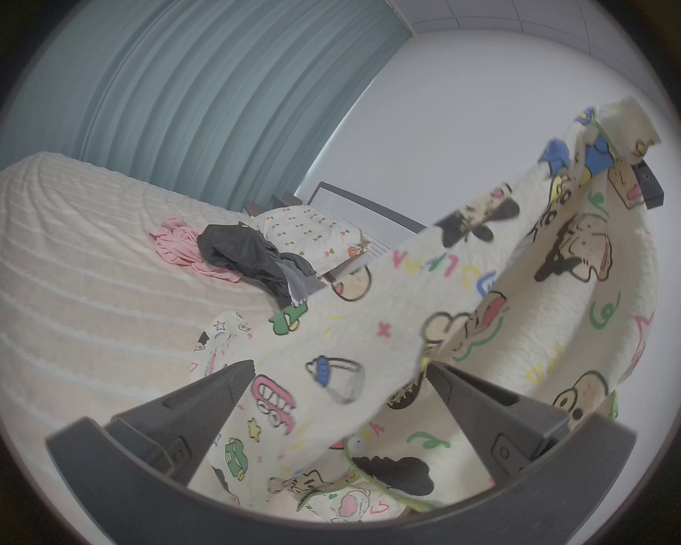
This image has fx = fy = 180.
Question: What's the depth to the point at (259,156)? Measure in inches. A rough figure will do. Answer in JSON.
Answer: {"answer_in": 48}

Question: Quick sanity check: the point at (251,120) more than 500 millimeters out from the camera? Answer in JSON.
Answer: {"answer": true}

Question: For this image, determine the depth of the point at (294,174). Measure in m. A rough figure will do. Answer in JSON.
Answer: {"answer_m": 1.47}

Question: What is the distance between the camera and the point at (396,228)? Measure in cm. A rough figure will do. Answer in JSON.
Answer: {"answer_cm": 76}

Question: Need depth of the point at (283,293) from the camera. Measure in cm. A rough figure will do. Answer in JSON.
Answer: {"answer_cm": 49}

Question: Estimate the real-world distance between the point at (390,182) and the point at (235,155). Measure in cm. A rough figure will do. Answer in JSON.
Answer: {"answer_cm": 110}

